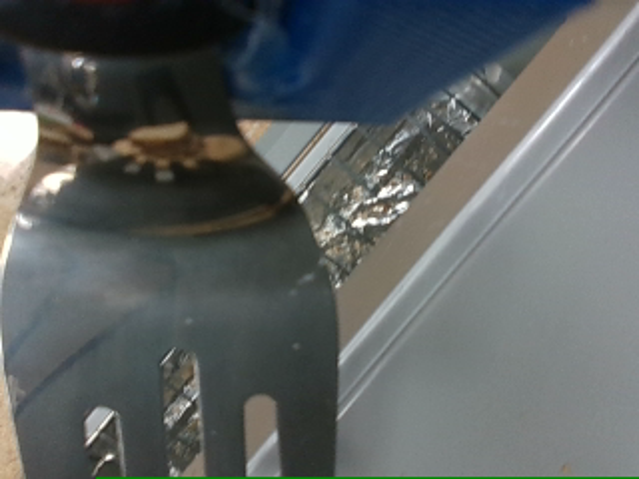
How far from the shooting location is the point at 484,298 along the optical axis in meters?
0.17

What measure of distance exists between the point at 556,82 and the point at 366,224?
18.4 centimetres

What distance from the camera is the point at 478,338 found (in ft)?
0.56

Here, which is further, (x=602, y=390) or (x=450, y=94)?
(x=450, y=94)

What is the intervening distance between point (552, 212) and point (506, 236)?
1.4 cm

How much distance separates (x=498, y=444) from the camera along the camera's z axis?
0.574ft

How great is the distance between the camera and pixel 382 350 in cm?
16.8

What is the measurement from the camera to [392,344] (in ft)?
0.55

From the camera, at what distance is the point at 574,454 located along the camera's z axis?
17.8 cm

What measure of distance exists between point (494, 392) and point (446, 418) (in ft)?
0.05

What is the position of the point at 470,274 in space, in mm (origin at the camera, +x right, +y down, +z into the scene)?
(39, 10, 167)

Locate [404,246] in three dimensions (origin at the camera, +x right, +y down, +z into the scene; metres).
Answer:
(0.022, 0.003, 0.174)

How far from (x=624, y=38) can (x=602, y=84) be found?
0.01 m

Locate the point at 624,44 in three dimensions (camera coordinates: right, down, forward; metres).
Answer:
(0.077, -0.050, 0.161)

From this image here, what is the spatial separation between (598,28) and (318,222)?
195 mm

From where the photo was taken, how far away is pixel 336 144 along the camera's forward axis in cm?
31.9

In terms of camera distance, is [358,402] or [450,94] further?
[450,94]

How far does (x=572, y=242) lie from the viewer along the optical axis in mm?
168

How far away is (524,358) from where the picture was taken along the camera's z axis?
172mm

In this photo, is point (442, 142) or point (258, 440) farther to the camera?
point (442, 142)

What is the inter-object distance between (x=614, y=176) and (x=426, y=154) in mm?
176
